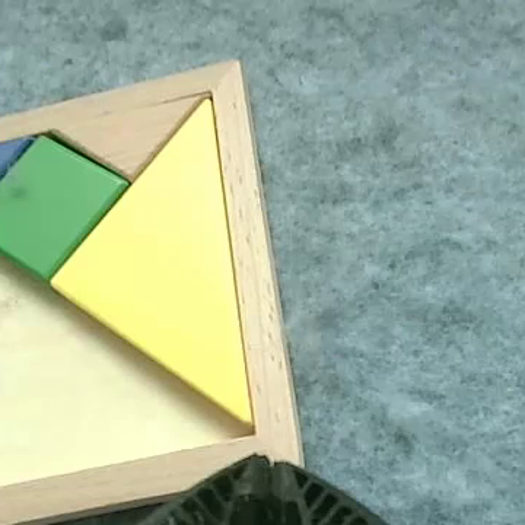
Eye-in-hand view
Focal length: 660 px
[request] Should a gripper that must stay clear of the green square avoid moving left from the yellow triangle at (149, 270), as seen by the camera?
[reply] yes
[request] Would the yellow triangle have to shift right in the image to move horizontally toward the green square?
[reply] no
